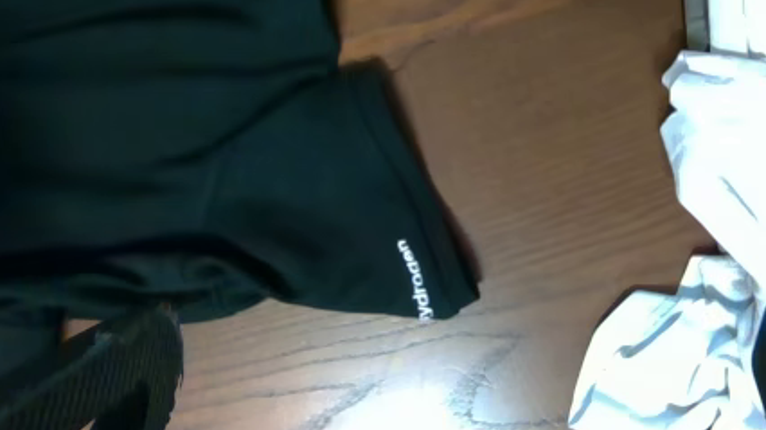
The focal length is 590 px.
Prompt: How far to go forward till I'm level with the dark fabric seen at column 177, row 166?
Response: 9.3 in

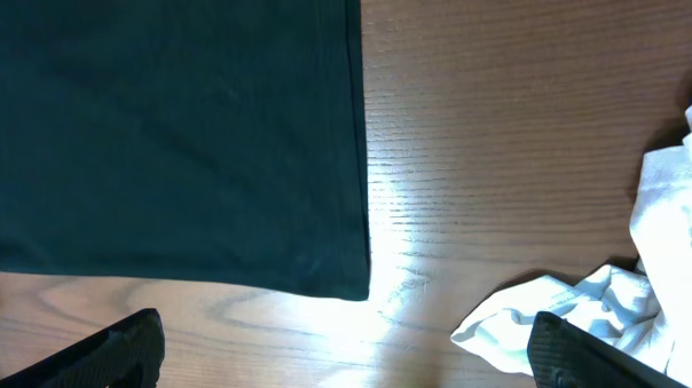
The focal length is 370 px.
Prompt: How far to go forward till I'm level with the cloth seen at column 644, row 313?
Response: 4.3 in

